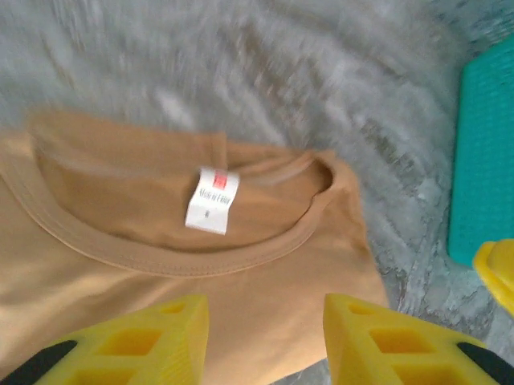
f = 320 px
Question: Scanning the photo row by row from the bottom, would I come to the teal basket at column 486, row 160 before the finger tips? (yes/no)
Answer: no

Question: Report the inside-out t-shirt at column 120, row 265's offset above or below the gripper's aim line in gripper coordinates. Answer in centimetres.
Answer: down: 2.3

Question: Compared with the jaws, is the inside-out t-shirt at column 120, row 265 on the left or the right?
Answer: left

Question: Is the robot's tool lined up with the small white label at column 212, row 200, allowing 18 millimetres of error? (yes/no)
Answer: no

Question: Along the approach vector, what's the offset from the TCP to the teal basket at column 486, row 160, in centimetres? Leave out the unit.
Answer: 27.8

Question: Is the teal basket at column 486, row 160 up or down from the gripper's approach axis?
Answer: down

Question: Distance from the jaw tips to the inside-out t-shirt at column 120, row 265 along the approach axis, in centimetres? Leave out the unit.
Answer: 5.0

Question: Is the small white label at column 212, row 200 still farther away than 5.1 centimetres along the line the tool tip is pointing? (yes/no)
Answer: yes

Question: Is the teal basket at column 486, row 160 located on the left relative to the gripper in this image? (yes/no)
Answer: no

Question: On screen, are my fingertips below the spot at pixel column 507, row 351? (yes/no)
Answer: no

